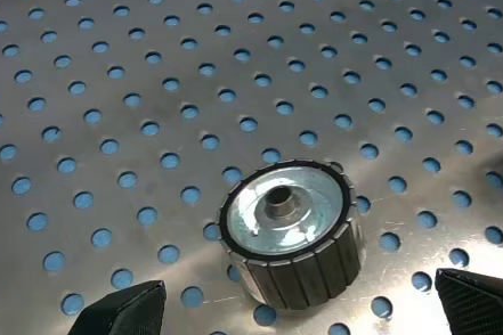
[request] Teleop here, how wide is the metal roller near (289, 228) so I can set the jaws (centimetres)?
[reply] 3.4 cm
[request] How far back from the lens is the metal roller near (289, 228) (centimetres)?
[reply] 11.5 cm
